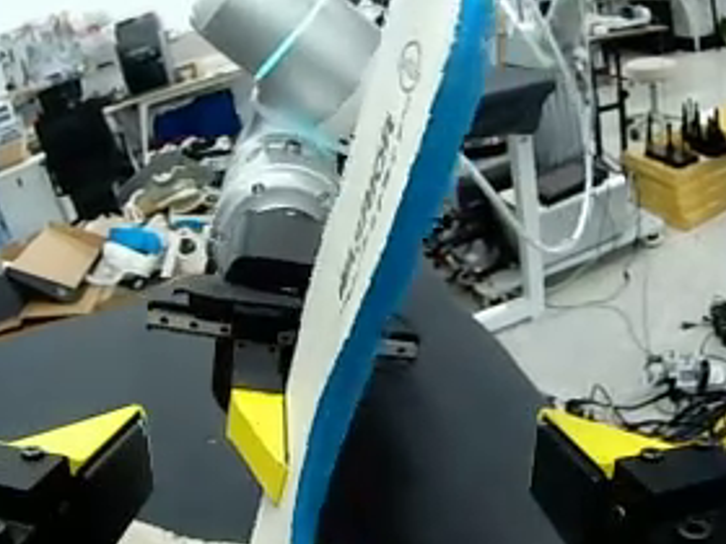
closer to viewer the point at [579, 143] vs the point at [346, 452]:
the point at [346, 452]
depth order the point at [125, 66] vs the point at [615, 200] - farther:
the point at [125, 66]
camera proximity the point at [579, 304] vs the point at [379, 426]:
the point at [379, 426]
